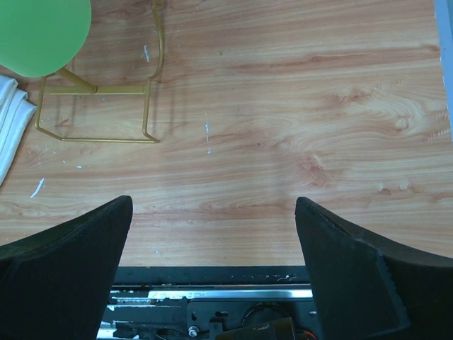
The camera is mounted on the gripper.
**Question:** Please report the distance between the lens and the white cloth at x=16, y=110.
Options: 7.3 inches | 15.7 inches
**Answer:** 15.7 inches

**Question:** The white cloth at x=16, y=110 sits on which side of the fingers, left or right?
Options: left | right
**Answer:** left

